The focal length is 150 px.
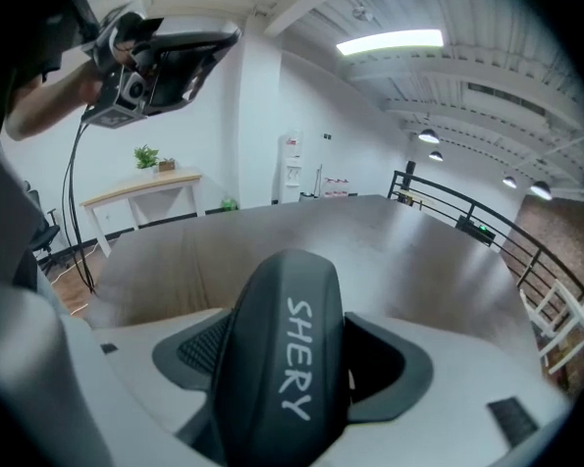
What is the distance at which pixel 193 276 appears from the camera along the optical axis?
20.9 cm

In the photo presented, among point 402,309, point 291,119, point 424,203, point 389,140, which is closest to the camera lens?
point 402,309

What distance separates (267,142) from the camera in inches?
75.97

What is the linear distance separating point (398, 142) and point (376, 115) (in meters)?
1.731

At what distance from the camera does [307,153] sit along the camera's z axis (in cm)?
269.2

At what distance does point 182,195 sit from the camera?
1828mm

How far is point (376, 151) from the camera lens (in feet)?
12.037

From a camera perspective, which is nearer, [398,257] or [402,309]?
[402,309]

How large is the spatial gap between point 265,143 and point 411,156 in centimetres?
620.9

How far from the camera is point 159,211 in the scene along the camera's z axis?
1.720 metres

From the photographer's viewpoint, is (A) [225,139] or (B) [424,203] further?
(A) [225,139]

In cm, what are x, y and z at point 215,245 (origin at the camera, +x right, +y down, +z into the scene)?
(-15.5, 2.4, 28.1)

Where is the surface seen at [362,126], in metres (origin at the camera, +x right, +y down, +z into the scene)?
(1.718, -2.626, 2.987)

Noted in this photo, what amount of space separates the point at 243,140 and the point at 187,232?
189.0 cm

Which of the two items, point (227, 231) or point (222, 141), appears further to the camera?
point (222, 141)

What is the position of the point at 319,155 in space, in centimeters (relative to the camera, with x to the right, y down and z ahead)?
(56.5, -160.8, 284.5)

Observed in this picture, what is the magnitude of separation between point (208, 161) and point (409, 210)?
2.300 meters

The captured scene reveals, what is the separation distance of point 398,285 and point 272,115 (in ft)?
7.625

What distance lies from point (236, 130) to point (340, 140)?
7.510 feet

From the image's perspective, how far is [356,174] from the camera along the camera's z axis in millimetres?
3695

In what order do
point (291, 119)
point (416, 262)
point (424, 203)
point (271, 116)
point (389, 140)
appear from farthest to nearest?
point (389, 140) → point (291, 119) → point (271, 116) → point (424, 203) → point (416, 262)

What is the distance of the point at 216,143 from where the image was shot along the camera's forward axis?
5.723 ft

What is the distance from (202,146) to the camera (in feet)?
5.450
